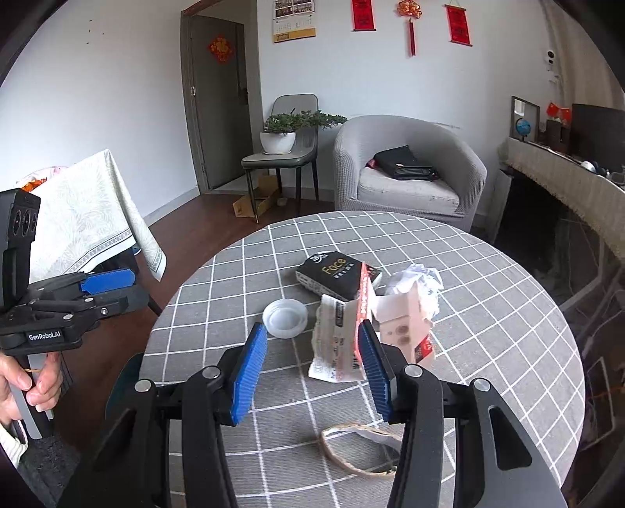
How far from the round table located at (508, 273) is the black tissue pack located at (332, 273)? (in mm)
250mm
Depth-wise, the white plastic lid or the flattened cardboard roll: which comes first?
The flattened cardboard roll
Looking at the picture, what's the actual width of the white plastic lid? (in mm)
42mm
